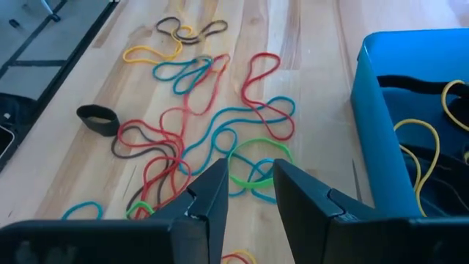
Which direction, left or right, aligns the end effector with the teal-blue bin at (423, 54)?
right

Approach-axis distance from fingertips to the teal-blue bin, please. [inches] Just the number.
5.4

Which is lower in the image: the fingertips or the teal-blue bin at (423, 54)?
the fingertips

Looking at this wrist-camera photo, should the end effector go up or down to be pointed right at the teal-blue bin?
up

